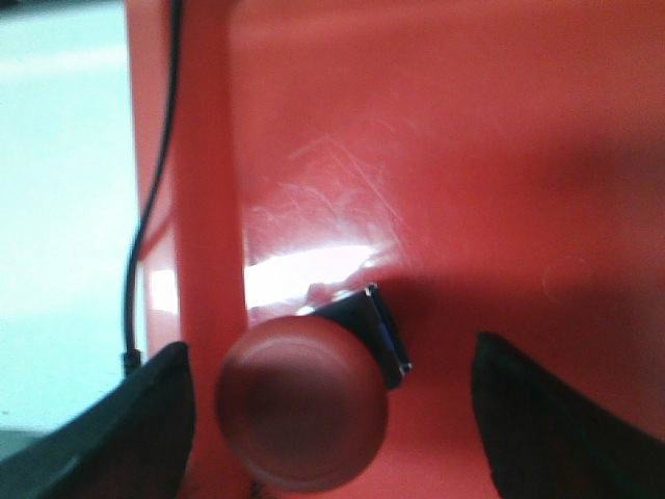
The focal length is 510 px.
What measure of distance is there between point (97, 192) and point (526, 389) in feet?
0.57

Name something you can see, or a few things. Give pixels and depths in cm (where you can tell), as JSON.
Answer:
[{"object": "black cable", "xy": [145, 208]}, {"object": "red tray", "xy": [468, 157], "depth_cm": 17.8}]

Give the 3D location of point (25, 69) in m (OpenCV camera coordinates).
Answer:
(-0.123, -0.068, 0.209)

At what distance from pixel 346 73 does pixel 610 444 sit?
0.15 metres

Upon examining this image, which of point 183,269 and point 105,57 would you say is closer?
point 183,269

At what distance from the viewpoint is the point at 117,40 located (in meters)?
0.20

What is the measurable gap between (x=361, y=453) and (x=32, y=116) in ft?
0.61

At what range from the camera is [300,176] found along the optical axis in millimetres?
187

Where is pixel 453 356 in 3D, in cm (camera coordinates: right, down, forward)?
(4.3, 4.1, 17.9)

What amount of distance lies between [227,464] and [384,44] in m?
0.16

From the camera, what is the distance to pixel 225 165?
0.609 ft

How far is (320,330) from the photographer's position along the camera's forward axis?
0.360 feet

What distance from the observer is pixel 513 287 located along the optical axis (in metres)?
0.17

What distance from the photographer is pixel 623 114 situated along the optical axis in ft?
0.56

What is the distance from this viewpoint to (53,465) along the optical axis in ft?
0.23

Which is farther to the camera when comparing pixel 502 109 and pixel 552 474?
pixel 502 109

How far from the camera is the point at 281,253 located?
0.616 feet
